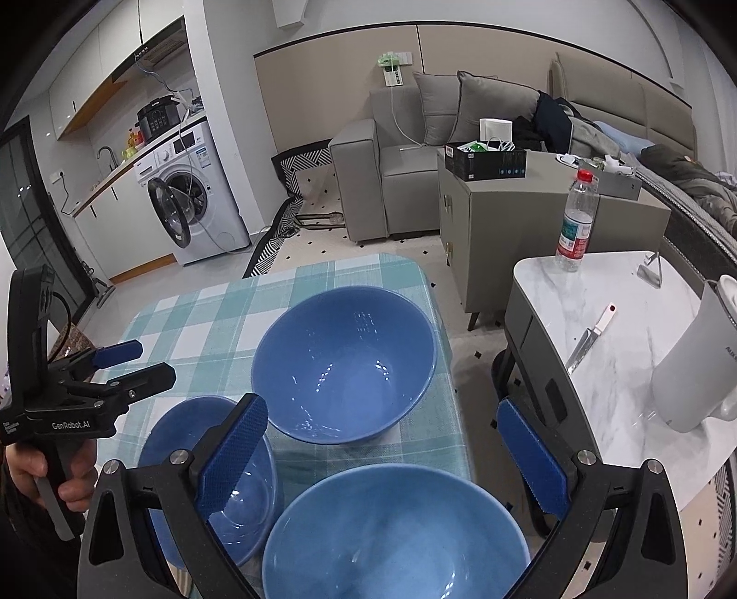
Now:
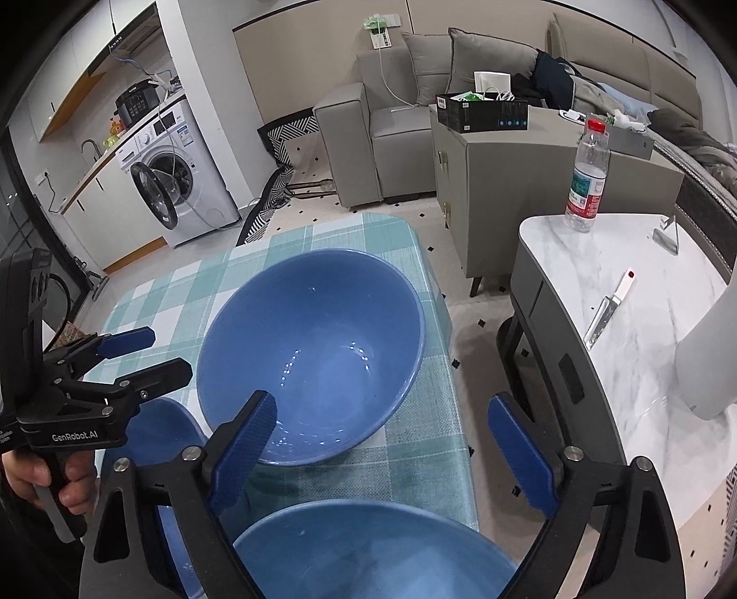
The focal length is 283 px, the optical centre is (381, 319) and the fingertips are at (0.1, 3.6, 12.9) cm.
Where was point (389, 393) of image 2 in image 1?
[407, 397]
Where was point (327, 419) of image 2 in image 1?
[354, 417]
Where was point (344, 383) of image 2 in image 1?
[368, 391]
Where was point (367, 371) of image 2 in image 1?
[388, 382]
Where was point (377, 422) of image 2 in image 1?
[395, 419]
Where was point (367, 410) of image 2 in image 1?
[388, 413]
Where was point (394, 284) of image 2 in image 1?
[411, 315]
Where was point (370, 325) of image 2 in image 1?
[389, 347]
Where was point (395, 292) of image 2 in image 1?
[412, 322]
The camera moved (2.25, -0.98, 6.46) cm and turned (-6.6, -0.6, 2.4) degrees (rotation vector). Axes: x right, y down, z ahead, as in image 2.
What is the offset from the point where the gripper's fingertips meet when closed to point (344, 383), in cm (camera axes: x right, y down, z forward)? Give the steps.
Same point in image 1: (368, 391)
Lens distortion: small
Without the rotation = (368, 391) rotated by (6.6, 0.6, -2.4) degrees = (374, 358)
Shift in x = 374 - 344 = 30 px
Pixels from centre = 374 - 381 = -7 px
Depth = (focal length * move right - pixels from centre * move ahead) / shift = (283 * 2.25 - (-7) * 6.46) / 30 = (636.75 - (-45.22)) / 30 = 681.97 / 30 = 22.7 cm
Right of the camera ≈ -3.1 cm
Down from the camera ≈ 5.3 cm
From the fingertips = (right, down, depth) - fingertips = (-3.1, 5.3, 22.7) - (0.1, 3.6, 12.9) = (-3.2, 1.7, 9.8) cm
If I closed now, would that point be between the fingertips? no
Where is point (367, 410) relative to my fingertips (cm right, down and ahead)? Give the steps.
Same point in image 1: (388, 413)
Lens distortion: small
Without the rotation = (388, 413) rotated by (6.6, 0.6, -2.4) degrees = (394, 378)
Shift in y = 378 - 410 = -32 px
Pixels from centre = 378 - 319 = 59 px
Depth = (focal length * move down - pixels from centre * move ahead) / shift = (283 * (-0.98) - 59 * 6.46) / (-32) = (-277.34 - 381.14) / (-32) = -658.48 / (-32) = 20.6 cm
Right of the camera ≈ -1.1 cm
Down from the camera ≈ 6.9 cm
From the fingertips = (right, down, depth) - fingertips = (-1.1, 6.9, 20.6) - (0.1, 3.6, 12.9) = (-1.2, 3.3, 7.7) cm
If I closed now, would that point be between the fingertips? no
